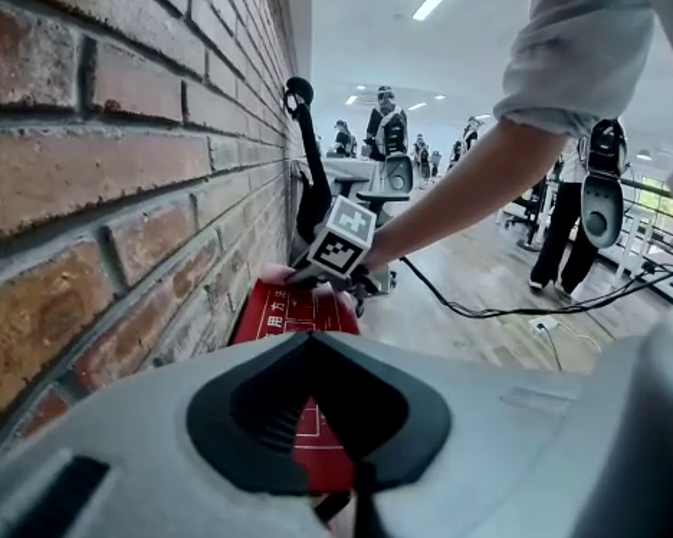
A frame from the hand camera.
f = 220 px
The surface at <463, 256> and the surface at <183, 215>: which of them is farther from the lens? Format: JSON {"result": "surface at <463, 256>"}
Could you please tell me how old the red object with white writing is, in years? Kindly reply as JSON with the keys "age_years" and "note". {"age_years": null, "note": "The age can't be told from the photo."}
I'm trying to figure out how much farther back the surface at <459, 298> is than the surface at <223, 314>. Any idea (mm)? Format: JSON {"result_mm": 1152}
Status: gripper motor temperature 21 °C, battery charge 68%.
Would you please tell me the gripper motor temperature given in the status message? 21 °C
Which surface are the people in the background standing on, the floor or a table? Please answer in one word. Floor
depth from camera for the point near <298, 311>
Answer in mm. Format: JSON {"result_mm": 377}
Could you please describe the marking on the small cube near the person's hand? Black-and-white square marker patterns
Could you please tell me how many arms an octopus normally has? Eight arms
